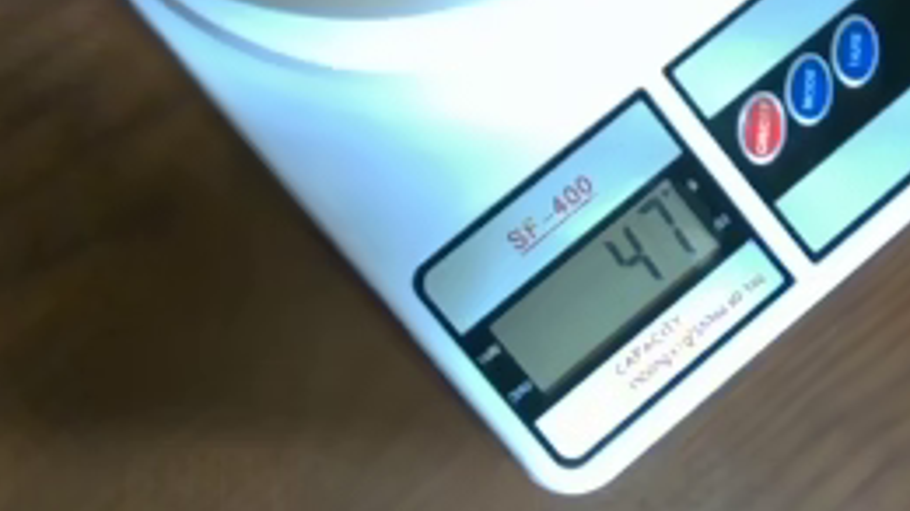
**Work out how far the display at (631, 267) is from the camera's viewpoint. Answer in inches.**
9.9 in

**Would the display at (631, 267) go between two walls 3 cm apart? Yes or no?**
yes

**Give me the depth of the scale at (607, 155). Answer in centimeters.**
25.2 cm

